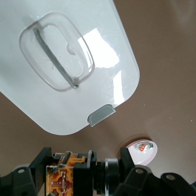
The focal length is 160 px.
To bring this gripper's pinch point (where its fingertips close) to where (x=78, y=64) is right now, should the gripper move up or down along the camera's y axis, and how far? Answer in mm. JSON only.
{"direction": "up", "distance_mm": 124}

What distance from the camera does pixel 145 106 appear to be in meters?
0.584

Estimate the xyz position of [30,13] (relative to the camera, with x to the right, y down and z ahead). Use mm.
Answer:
(-96, -120, 224)

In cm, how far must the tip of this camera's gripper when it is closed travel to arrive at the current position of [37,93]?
17.0

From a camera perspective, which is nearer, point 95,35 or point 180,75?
point 95,35

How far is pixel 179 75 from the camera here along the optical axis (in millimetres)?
559

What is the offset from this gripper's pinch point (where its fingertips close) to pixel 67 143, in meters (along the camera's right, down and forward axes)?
(-0.096, 0.101, 0.400)

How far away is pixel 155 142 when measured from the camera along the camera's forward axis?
70.8 cm

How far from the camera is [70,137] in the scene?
1.817 ft

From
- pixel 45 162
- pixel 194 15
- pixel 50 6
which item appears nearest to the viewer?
pixel 45 162

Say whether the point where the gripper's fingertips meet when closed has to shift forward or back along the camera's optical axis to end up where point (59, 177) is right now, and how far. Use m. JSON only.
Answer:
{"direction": "back", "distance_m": 0.034}

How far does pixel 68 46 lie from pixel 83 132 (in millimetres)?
361

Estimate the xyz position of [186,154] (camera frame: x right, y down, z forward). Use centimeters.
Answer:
(46.7, 29.7, 83.5)

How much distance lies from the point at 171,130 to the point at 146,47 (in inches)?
16.33

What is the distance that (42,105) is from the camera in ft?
0.975

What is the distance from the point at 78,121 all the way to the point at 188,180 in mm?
1025

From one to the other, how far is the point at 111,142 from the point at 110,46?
1.433ft

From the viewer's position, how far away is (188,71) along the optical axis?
56.3 cm

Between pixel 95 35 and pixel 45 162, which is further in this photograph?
pixel 95 35

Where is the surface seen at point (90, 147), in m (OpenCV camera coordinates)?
(-0.029, 0.190, 0.604)

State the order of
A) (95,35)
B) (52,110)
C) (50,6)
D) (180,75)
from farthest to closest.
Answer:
(180,75) → (52,110) → (95,35) → (50,6)

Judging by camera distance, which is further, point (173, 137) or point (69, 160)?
point (173, 137)

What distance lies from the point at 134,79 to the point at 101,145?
1.211ft

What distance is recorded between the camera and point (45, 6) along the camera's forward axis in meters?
0.225

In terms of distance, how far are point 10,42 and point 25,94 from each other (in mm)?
88

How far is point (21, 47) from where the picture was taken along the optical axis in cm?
24.1

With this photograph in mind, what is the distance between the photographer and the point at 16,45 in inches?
9.35
